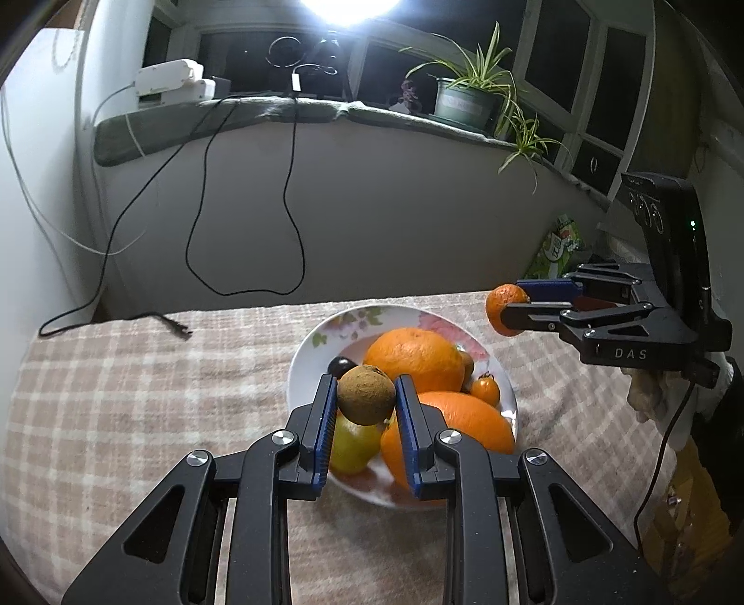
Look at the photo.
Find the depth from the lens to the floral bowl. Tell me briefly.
About 0.241 meters.
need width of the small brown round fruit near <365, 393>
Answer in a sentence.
I'd estimate 0.023 meters.
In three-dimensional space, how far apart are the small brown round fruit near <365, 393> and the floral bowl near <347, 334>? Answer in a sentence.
They're about 0.135 meters apart.
